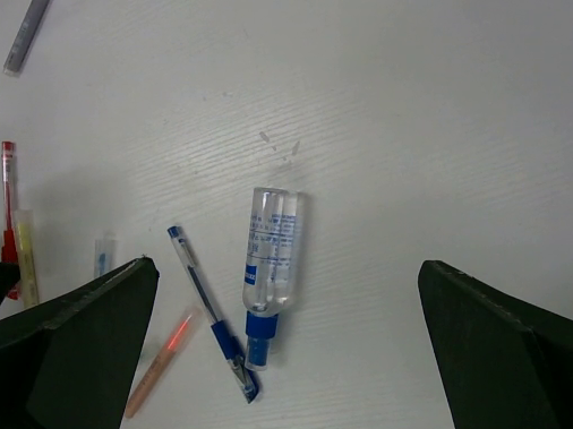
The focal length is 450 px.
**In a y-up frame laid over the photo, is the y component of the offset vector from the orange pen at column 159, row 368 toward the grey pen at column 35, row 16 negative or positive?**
positive

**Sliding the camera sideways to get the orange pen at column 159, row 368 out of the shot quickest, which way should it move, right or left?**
right

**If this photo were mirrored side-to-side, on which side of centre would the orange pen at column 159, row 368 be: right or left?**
right

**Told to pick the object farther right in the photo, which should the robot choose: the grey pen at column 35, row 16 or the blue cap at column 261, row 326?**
the blue cap

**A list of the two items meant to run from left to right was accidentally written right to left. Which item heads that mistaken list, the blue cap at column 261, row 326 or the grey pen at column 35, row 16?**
the blue cap

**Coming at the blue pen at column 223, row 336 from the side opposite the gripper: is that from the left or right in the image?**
left

